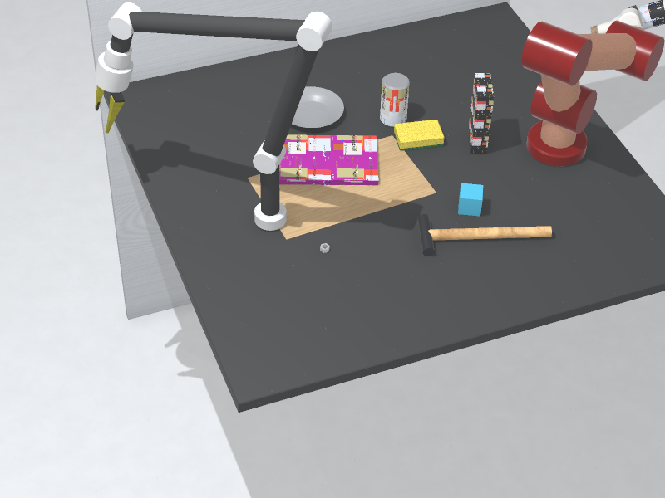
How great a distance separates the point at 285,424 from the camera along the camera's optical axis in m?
3.787

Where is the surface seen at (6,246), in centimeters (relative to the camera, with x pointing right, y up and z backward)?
(-101.6, 0.6, -425.8)

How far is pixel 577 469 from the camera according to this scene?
369.9 cm

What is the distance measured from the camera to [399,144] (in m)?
3.288

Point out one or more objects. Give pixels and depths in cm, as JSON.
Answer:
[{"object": "plate", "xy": [317, 108], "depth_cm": 339.8}, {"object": "can", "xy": [394, 99], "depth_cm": 329.3}]

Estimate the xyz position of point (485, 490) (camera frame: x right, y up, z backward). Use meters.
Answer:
(0.406, -0.646, -3.642)

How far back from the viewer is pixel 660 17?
134.75 inches

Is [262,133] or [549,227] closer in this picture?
[549,227]

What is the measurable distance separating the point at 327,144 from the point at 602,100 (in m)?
1.849

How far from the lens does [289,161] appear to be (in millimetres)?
3236

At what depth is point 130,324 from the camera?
4.037 m

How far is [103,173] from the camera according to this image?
14.793 ft

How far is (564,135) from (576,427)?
3.150 feet

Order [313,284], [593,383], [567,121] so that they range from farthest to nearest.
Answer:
[593,383] > [567,121] > [313,284]

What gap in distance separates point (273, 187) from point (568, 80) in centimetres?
68.4

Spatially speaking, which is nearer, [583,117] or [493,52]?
[583,117]

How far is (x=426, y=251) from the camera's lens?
302.8 cm

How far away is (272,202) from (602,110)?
209.5 centimetres
